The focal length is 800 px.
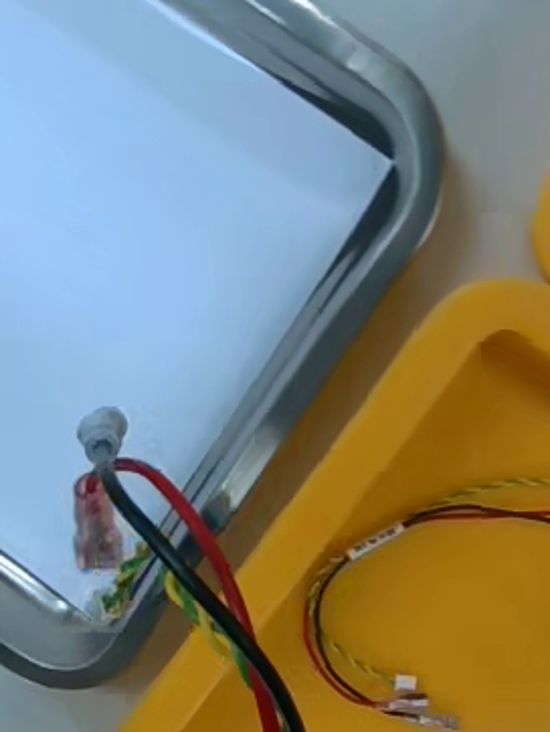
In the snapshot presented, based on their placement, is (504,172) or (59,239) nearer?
(504,172)

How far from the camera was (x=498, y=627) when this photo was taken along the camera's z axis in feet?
0.965

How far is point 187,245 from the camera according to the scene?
29.8 cm

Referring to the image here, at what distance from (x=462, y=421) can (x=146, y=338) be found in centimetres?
12.1

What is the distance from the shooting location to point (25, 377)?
315mm

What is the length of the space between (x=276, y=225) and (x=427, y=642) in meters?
0.167

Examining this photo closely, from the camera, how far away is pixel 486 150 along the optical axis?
28.0 cm

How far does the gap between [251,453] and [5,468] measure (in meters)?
0.112

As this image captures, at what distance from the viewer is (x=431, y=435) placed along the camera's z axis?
29.1 centimetres

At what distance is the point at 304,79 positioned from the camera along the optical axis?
0.279 m

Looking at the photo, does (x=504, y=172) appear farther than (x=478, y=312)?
Yes

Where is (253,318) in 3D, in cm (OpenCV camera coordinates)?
(-0.8, -1.7, 29.6)

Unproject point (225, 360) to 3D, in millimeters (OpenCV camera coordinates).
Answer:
(-18, -1, 300)

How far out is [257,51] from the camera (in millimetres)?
283

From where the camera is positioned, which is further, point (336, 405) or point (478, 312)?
point (336, 405)

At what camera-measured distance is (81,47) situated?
0.297 meters

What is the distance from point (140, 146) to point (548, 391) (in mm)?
170

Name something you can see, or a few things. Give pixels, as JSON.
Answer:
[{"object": "cable", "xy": [213, 607]}]
